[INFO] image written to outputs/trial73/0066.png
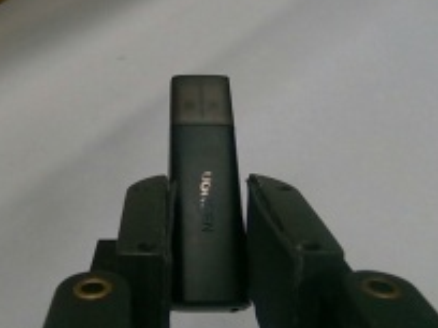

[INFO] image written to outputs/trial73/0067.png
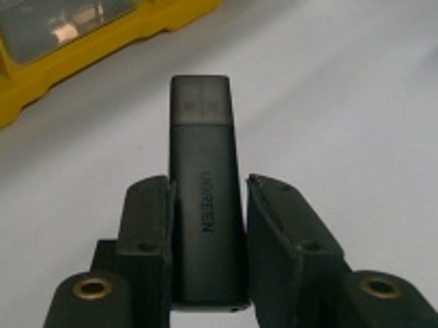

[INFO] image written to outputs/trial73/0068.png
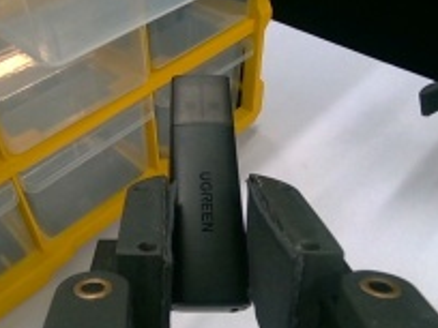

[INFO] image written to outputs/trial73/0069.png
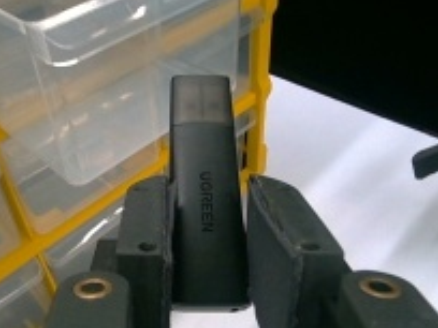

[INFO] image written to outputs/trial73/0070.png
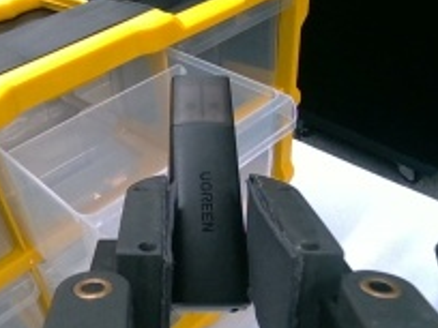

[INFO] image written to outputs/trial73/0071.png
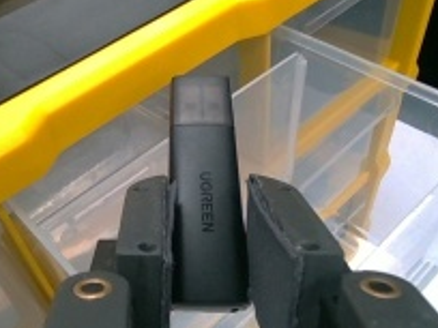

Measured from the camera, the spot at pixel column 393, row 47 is 295 mm away.
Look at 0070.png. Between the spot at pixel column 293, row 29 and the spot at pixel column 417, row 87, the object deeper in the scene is the spot at pixel column 417, row 87.
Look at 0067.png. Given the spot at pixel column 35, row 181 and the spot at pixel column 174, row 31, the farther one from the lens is the spot at pixel column 174, row 31.
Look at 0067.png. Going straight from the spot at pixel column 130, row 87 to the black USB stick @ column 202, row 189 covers 240 mm.
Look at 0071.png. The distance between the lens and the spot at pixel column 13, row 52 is 143 mm.
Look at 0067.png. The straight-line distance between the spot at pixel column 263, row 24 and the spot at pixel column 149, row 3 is 93 mm.
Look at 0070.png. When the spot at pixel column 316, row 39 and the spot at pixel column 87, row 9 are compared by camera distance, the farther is the spot at pixel column 316, row 39.
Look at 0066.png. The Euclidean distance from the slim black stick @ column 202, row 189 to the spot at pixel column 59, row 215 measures 111 mm.
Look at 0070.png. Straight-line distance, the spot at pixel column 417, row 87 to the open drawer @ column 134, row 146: 1259 mm.
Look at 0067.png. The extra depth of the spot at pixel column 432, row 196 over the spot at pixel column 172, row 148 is 188 mm.
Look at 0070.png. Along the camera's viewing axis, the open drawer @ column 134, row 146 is 273 mm out.
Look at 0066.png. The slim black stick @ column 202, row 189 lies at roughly 94 mm from the camera.
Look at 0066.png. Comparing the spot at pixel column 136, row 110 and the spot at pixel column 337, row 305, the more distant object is the spot at pixel column 136, row 110.
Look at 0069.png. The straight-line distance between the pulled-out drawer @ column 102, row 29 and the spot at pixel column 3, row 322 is 256 mm.
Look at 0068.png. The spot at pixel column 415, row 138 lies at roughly 485 mm from the camera.
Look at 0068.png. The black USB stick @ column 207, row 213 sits 94 mm from the camera.
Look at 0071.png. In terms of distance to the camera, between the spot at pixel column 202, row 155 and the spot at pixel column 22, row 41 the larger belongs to the spot at pixel column 22, row 41.
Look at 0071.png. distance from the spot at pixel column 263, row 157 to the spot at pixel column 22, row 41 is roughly 104 mm
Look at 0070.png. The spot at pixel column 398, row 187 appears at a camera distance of 610 mm.
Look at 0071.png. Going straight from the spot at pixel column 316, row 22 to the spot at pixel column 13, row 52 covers 118 mm.
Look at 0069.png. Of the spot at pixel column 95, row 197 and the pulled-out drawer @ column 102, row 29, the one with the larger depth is the spot at pixel column 95, row 197.
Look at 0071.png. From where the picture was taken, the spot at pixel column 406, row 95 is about 158 mm away.
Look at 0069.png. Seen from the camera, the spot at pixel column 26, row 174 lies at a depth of 276 mm.
